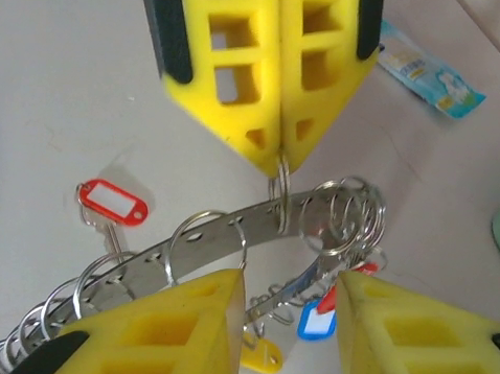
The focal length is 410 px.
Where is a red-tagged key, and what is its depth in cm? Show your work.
Position in the image: (104, 197)
Edge pixels: (81, 186), (144, 218)
Span in the image = √((144 − 81)² + (218 − 186)²) = 71 px
Physical span ≈ 4.9 cm
Distance from the camera = focal length × physical span ÷ span in the image = 410 × 4.9 ÷ 71 = 28.3 cm
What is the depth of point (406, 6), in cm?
61.9
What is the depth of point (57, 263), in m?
0.252
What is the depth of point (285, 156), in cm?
10.2
